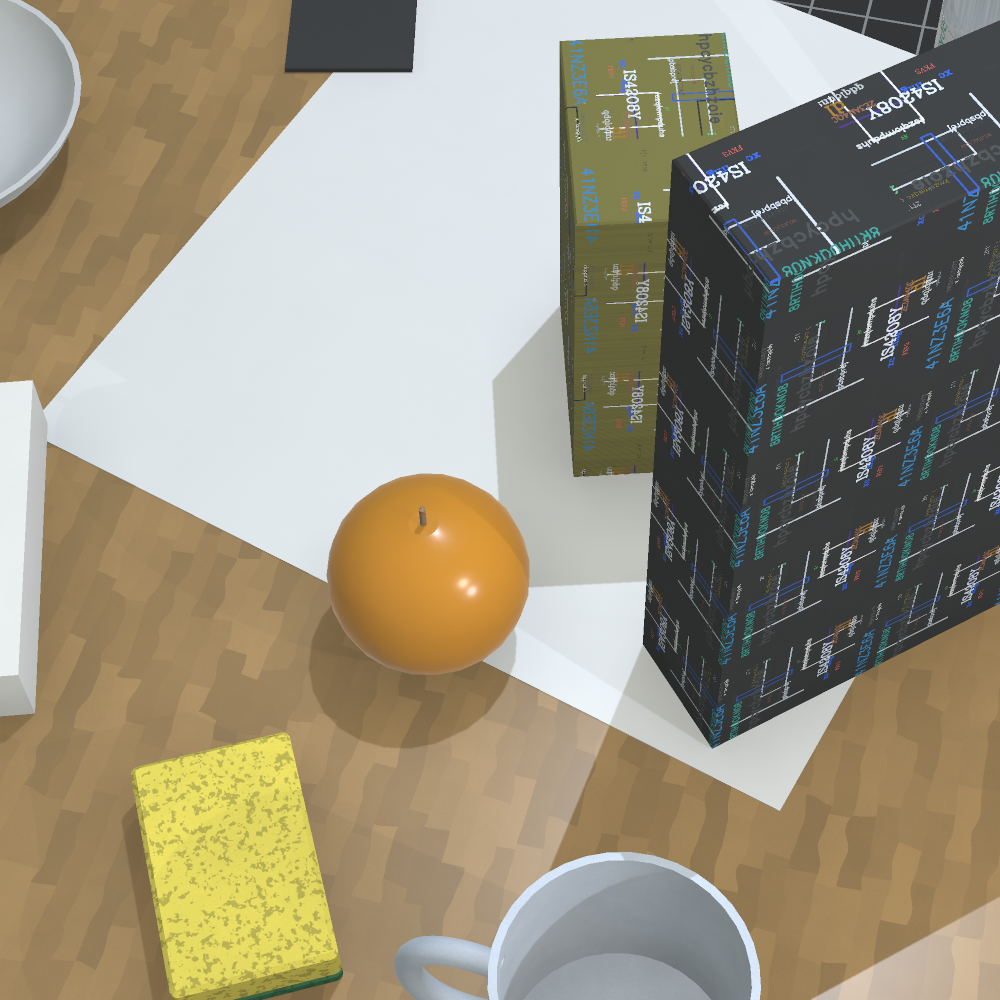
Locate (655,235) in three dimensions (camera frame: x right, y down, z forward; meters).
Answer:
(0.057, -0.098, 0.797)

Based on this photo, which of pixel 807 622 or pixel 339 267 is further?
pixel 339 267

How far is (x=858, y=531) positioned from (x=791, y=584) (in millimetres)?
31

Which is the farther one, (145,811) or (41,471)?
(41,471)

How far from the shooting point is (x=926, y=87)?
65.3 centimetres

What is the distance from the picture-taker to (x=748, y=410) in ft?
2.19

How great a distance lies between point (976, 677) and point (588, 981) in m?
0.20

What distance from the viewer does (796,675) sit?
0.84 m

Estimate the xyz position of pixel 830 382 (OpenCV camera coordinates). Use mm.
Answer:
(103, -37, 674)

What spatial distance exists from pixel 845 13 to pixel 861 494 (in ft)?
5.32

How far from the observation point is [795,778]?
0.85 meters

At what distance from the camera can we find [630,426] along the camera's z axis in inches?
35.36

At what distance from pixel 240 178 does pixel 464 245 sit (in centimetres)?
11.6

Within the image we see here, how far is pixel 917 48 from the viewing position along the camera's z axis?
2.24 metres

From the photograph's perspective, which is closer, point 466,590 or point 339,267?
point 466,590

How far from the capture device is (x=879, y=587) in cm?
81.4

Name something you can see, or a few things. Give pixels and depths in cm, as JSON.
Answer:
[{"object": "box", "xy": [625, 224], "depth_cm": 79.2}]

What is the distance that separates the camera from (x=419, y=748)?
2.818 feet
